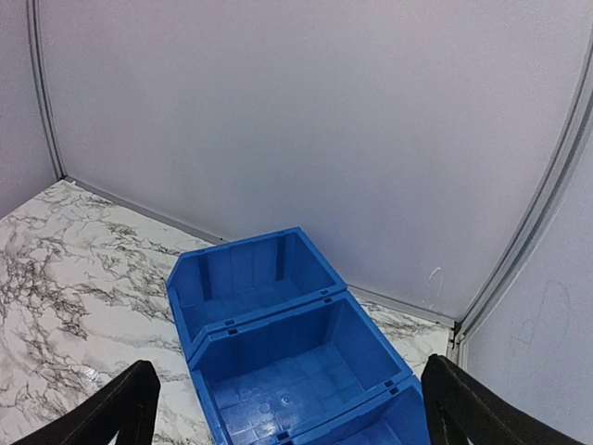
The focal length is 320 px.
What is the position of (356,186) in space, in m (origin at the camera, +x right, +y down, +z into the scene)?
(0.107, -0.053, 0.498)

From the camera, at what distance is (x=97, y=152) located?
72.6 cm

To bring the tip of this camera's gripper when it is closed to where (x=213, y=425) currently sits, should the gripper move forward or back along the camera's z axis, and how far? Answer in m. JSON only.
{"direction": "forward", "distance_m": 0.221}

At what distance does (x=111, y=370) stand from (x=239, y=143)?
431 mm

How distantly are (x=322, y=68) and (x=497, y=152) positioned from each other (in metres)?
0.275

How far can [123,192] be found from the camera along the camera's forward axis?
760mm

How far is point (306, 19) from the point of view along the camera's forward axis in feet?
1.272

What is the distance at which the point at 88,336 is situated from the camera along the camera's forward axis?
43.8 cm

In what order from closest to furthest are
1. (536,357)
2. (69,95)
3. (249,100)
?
(536,357) → (249,100) → (69,95)

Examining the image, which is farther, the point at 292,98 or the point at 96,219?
the point at 96,219

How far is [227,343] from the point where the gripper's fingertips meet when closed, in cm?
30.1

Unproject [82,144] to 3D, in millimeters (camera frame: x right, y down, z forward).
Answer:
(-567, -209, 739)

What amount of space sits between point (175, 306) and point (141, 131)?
0.392m

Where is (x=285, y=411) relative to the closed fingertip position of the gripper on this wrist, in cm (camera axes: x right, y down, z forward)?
(-0.5, 21.1, 29.3)

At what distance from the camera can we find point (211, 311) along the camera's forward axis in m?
0.515

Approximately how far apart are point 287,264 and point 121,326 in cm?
31.2

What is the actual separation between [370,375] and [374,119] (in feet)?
1.177

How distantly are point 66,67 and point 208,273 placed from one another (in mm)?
666

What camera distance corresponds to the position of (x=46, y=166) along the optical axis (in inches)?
31.91

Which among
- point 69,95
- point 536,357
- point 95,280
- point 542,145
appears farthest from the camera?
point 69,95

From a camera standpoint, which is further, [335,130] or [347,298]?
[335,130]

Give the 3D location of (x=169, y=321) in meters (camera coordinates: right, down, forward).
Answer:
(-0.200, 0.169, 0.492)

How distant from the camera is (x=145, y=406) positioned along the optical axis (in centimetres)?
8.6

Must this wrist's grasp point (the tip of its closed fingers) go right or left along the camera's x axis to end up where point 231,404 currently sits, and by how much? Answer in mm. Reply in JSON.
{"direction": "left", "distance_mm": 81}

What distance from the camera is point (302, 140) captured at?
1.617 ft

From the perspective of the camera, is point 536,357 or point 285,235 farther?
point 285,235

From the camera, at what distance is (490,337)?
439 mm
